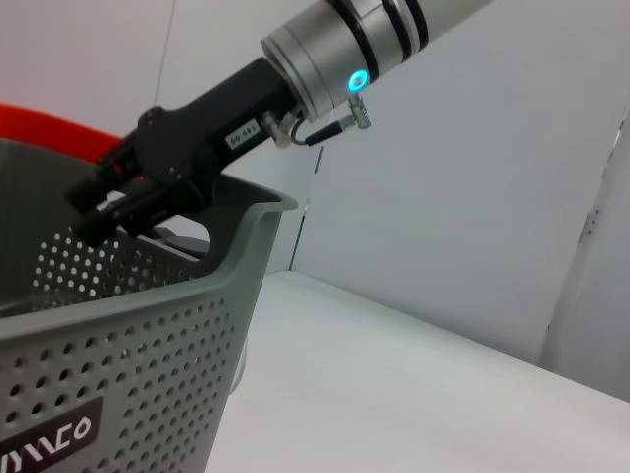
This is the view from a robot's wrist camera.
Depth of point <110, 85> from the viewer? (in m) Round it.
0.54
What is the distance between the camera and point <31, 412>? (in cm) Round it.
21
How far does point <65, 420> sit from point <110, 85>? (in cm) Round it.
38
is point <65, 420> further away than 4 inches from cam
Yes.
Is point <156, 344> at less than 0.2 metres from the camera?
No.
